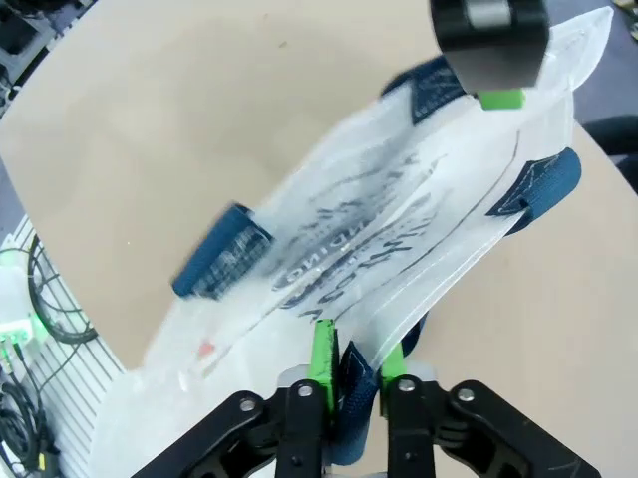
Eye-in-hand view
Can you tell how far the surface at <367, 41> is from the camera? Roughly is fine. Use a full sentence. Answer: The camera's distance to the surface at <367, 41> comes out to 384 mm.
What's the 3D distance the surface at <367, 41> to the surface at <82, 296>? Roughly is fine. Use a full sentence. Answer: The surface at <82, 296> lies at a distance from the surface at <367, 41> of about 467 mm.
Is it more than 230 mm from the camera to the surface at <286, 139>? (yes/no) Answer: Yes.
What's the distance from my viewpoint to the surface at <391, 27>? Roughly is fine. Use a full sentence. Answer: The surface at <391, 27> appears at a camera distance of 384 mm.
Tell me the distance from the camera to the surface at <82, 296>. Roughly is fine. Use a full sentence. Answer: Looking through the camera, the surface at <82, 296> is about 380 mm away.
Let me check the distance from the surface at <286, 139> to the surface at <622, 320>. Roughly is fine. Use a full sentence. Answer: As the crow flies, the surface at <286, 139> to the surface at <622, 320> is 471 mm.
